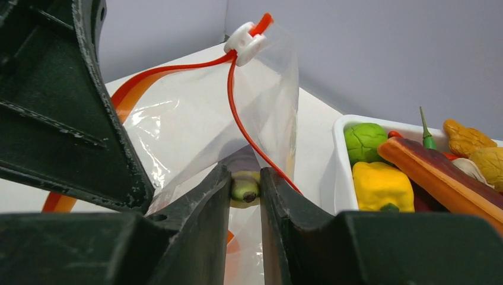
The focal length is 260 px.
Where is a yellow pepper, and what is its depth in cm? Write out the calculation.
Location: (383, 186)
Edge pixels: (355, 187), (411, 187)
Size in the image = 411 − 355 = 56 px
Actual size ≈ 6.2 cm
Distance = focal length × actual size ÷ size in the image = 260 × 6.2 ÷ 56 = 28.8 cm
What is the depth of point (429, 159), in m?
0.305
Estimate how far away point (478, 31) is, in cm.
44.6
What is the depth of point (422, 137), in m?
0.393
